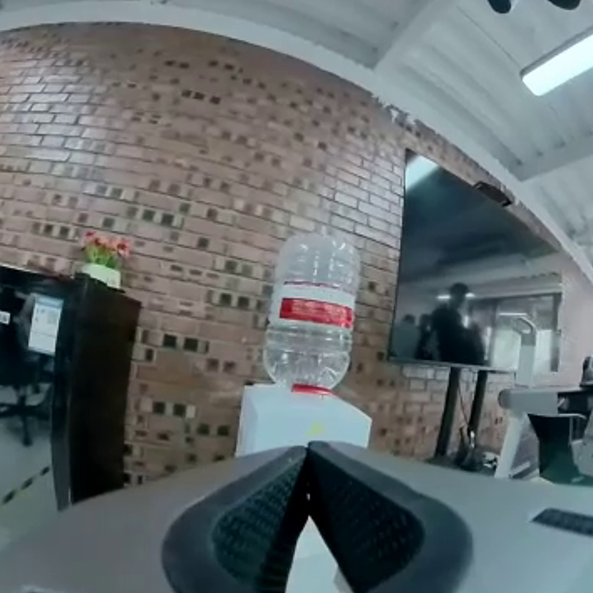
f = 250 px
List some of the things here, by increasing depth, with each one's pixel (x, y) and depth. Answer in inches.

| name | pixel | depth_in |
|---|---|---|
| clear plastic water jug | [312, 309] | 26.0 |
| potted flower plant | [104, 255] | 26.3 |
| large black tv screen | [476, 285] | 34.8 |

